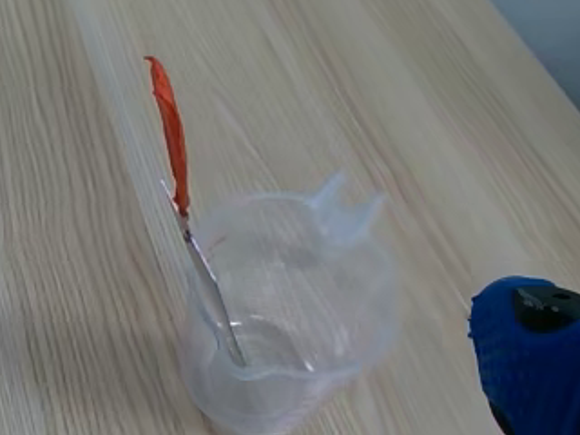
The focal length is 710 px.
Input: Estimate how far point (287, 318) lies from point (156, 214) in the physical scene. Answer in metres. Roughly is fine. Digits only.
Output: 0.10
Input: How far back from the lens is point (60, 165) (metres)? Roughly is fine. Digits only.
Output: 0.41
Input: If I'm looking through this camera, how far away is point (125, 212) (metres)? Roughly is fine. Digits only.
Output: 0.40
